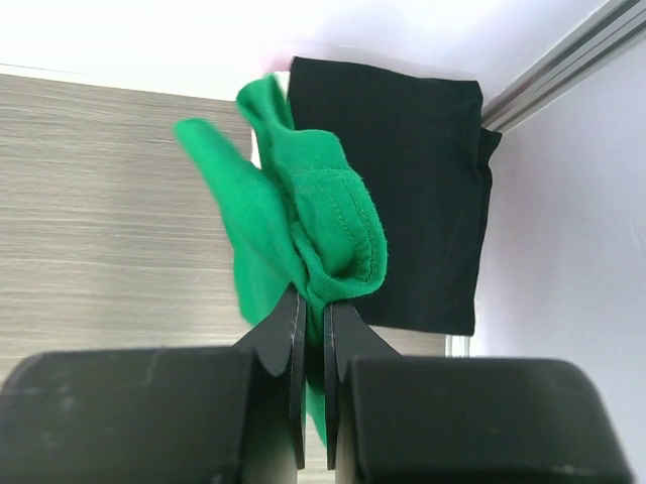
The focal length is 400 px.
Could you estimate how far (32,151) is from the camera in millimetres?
422

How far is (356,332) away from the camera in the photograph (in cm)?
9.2

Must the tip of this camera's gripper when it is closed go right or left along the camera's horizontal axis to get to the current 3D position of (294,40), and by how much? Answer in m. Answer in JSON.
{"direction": "left", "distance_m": 0.026}

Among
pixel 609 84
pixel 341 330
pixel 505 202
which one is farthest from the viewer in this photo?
pixel 505 202

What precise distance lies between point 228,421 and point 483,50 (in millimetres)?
422

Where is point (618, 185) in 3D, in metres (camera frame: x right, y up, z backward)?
(0.236, 0.046, -0.315)

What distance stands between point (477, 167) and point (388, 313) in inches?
7.07

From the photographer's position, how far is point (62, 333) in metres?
0.402

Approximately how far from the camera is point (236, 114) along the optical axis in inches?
18.27

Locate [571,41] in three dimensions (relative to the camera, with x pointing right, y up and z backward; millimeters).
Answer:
(223, 180, -352)

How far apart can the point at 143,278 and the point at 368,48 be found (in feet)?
1.082

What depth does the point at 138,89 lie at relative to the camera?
450 millimetres

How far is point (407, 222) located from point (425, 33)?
17.3cm

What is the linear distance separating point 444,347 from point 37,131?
519 mm

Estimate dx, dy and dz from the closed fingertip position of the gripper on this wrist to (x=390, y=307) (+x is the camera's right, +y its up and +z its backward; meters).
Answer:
(0.067, -0.046, -0.237)

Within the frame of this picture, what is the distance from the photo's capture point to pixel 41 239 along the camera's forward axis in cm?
41.1

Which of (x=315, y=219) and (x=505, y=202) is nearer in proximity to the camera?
(x=315, y=219)

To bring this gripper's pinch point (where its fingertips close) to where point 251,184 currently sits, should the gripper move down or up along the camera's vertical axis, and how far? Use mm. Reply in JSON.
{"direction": "up", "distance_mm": 39}

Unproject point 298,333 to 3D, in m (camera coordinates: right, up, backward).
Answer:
(-0.006, -0.022, -0.093)

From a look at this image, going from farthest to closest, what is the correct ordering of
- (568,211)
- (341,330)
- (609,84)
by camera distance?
(568,211) > (609,84) > (341,330)

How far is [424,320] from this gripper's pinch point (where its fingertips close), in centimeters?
27.2

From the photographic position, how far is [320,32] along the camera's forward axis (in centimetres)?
35.7

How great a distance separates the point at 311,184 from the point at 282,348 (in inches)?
2.44

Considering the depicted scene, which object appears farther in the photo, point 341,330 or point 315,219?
point 315,219

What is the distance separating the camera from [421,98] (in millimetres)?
396

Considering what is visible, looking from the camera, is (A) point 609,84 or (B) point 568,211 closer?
(A) point 609,84

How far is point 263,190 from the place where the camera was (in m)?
0.140
